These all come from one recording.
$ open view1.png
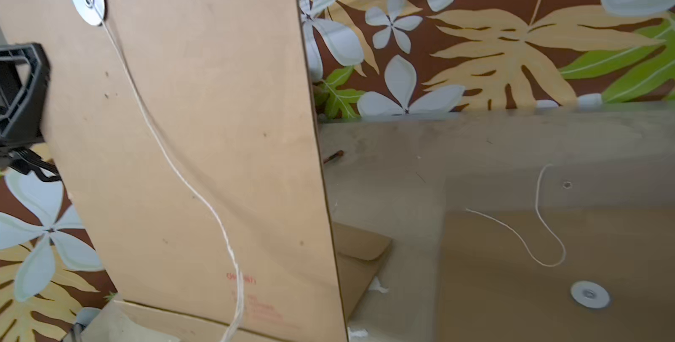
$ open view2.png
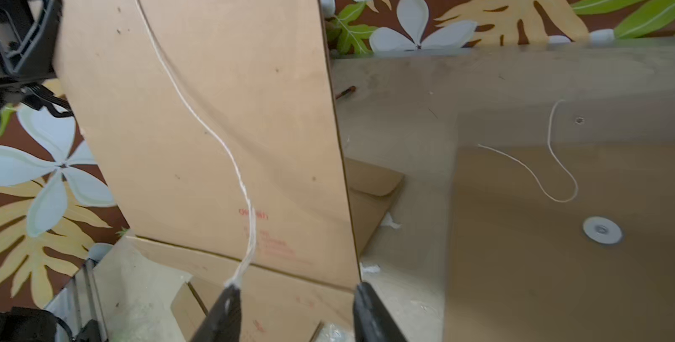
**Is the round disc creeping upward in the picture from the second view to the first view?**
no

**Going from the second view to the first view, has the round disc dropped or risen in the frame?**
dropped

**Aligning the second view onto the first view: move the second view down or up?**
down

